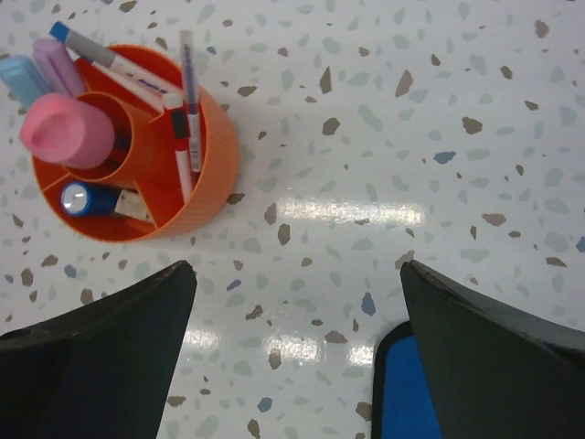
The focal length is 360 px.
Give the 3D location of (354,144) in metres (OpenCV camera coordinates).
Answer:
(0.052, -0.076, 0.344)

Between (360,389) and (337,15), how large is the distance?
0.36m

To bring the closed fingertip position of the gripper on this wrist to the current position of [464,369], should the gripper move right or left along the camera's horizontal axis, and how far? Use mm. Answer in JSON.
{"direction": "right", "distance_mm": 45}

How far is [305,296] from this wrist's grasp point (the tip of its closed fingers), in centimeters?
20.1

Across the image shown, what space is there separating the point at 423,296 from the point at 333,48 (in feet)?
0.98

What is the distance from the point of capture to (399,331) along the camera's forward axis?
1.070ft

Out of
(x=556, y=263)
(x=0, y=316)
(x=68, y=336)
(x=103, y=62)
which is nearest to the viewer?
(x=68, y=336)

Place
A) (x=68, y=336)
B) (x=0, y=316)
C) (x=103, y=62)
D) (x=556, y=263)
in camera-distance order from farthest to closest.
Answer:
(x=0, y=316) > (x=556, y=263) > (x=103, y=62) > (x=68, y=336)

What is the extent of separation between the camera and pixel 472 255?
0.33m

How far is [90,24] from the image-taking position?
37.6cm

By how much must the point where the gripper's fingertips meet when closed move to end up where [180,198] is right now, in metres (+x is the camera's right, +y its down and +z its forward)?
(-0.099, -0.040, 0.153)

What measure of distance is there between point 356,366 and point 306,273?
99 mm

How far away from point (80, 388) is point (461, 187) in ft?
1.09

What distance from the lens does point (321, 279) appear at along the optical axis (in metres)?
0.34

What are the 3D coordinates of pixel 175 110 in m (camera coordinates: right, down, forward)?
(-0.087, -0.081, 0.251)

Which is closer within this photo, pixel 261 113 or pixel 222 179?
pixel 222 179

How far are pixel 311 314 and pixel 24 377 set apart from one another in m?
0.29

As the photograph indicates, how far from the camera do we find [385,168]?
34.0 cm

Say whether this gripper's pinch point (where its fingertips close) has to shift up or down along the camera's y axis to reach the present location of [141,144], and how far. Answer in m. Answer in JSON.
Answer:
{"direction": "up", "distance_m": 0.073}

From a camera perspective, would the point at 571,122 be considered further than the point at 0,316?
No

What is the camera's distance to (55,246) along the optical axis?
37.2 cm

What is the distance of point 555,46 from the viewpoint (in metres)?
0.33

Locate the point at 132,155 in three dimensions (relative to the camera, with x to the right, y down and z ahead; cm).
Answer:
(-11.3, -4.7, 24.0)

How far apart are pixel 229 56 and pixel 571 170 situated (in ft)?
1.12

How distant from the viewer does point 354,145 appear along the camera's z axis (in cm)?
34.4

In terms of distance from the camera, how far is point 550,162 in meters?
0.33

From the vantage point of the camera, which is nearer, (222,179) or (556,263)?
(222,179)
